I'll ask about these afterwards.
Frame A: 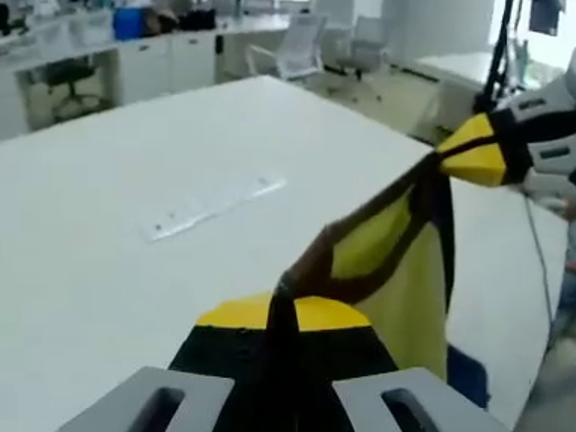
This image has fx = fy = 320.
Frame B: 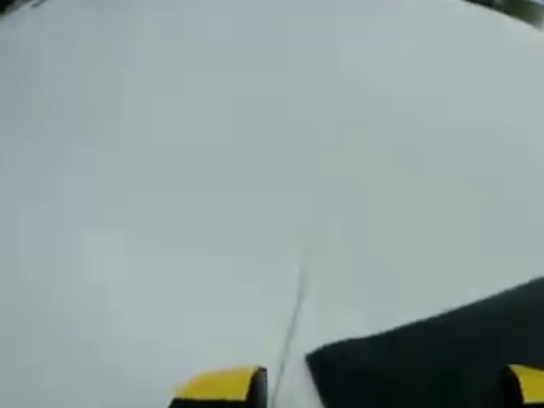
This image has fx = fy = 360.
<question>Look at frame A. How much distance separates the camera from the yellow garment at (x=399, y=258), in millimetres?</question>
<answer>175 mm</answer>
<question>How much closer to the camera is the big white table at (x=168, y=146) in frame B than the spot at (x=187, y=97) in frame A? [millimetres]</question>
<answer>733 mm</answer>
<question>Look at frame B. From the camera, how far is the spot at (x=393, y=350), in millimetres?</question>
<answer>135 mm</answer>
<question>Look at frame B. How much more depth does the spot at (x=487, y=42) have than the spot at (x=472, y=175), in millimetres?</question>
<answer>243 mm</answer>
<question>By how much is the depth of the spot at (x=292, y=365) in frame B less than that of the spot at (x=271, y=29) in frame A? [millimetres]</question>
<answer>2390 mm</answer>
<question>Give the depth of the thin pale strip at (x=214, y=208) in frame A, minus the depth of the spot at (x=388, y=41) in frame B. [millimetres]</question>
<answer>154 mm</answer>
